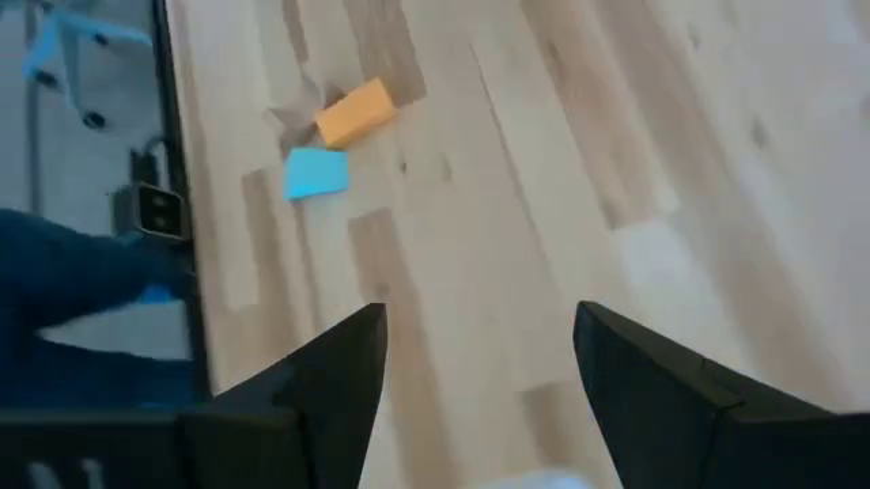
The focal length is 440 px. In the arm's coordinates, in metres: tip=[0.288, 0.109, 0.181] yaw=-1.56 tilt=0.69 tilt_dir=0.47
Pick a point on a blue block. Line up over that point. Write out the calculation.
Blue block: pixel (316, 173)
Where the gripper would land: (556, 344)
Gap right in the picture ≈ -0.169 m
Gap up in the picture ≈ 0.128 m
Picture right, in the arm's axes = (cos(yaw), sin(yaw)) = (cos(-1.56), sin(-1.56)) = (0.011, -1.000)
Picture up, in the arm's axes = (-sin(yaw), cos(yaw)) = (1.000, 0.011)
Move = gap right × picture right + gap up × picture up = -0.169 × (0.011, -1.000) + 0.128 × (1.000, 0.011) = (0.126, 0.170) m
Target = tip + move = (0.288, 0.109) + (0.126, 0.170) = (0.414, 0.279) m
Distance to move = √(0.126² + 0.170²) = 0.212 m
Lined up before the move (within 0.02 m)? 0.212 ≥ 0.02, so no
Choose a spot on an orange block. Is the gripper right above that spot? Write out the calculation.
Orange block: pixel (356, 112)
Where the gripper would land: (556, 344)
Gap right in the picture ≈ -0.137 m
Gap up in the picture ≈ 0.174 m
Picture right, in the arm's axes = (cos(yaw), sin(yaw)) = (cos(-1.56), sin(-1.56)) = (0.011, -1.000)
Picture up, in the arm's axes = (-sin(yaw), cos(yaw)) = (1.000, 0.011)
Move = gap right × picture right + gap up × picture up = -0.137 × (0.011, -1.000) + 0.174 × (1.000, 0.011) = (0.172, 0.139) m
Target = tip + move = (0.288, 0.109) + (0.172, 0.139) = (0.460, 0.248) m
Distance to move = √(0.172² + 0.139²) = 0.221 m
Lined up (within 0.02 m)? 0.221 ≥ 0.02, so no
